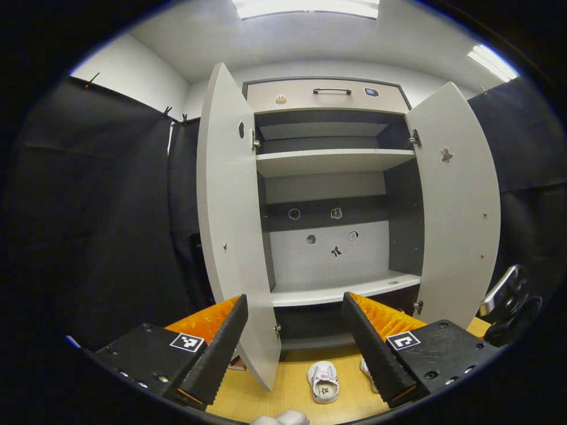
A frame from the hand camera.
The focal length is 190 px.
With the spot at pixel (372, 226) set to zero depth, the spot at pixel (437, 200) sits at -0.33 m.
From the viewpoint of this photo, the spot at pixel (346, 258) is 0.70 m away.
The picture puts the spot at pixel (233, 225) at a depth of 0.28 m.
